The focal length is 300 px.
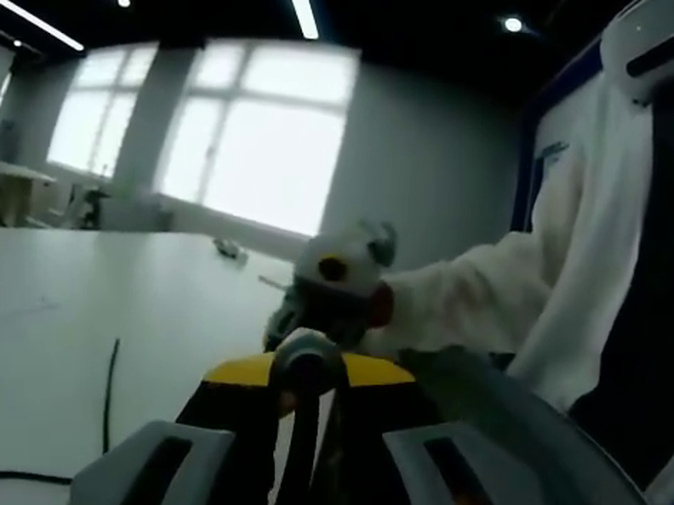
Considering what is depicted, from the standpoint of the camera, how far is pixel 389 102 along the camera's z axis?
7.825 ft

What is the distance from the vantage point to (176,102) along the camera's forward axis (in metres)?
2.472

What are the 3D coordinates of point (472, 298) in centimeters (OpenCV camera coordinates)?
(17.1, 6.1, 35.4)

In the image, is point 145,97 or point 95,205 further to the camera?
point 145,97

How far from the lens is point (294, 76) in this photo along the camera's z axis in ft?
7.951

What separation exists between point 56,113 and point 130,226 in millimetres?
3526

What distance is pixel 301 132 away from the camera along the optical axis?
8.079 ft

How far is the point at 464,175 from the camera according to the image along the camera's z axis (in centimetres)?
239.0

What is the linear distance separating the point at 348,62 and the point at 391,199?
1338 millimetres

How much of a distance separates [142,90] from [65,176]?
5.254ft

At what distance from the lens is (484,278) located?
0.349 metres

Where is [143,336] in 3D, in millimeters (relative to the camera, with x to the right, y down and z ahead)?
(-374, 179, 497)

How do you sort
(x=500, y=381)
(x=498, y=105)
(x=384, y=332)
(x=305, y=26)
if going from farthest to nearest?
(x=498, y=105) → (x=305, y=26) → (x=384, y=332) → (x=500, y=381)

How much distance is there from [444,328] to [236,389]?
334 mm

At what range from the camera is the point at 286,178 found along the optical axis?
249.9 cm

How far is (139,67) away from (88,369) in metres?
3.672

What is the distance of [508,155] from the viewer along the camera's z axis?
234.6 centimetres

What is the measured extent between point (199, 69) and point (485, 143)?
290.6 centimetres

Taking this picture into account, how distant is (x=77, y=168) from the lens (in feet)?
8.547

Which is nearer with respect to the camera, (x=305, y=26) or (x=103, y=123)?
(x=305, y=26)

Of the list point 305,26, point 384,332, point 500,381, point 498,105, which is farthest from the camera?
point 498,105

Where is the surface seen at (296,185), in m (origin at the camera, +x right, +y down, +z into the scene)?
(-0.335, -0.566, 2.498)

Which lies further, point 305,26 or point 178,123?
point 178,123
